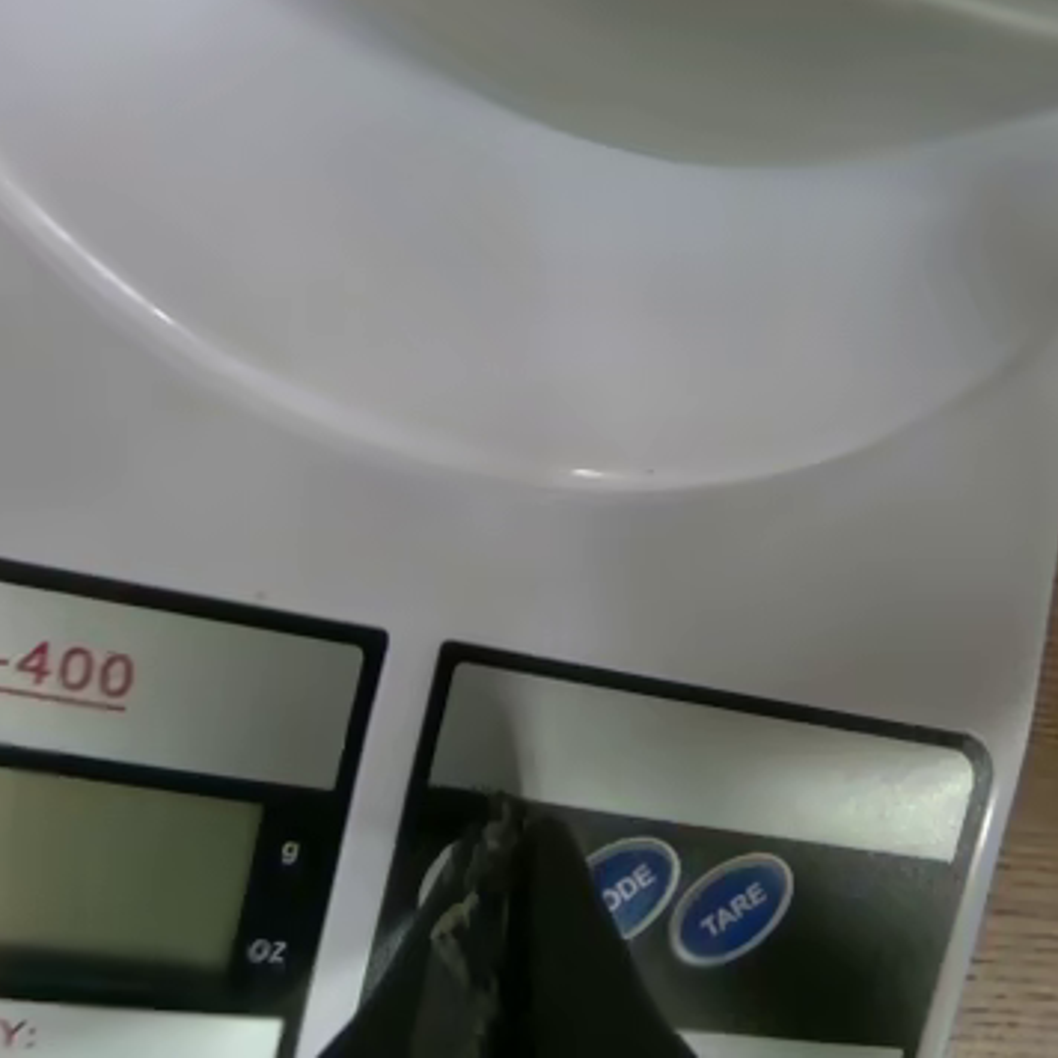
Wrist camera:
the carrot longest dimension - Not in view.
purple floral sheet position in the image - Not visible.
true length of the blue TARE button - 16 millimeters.
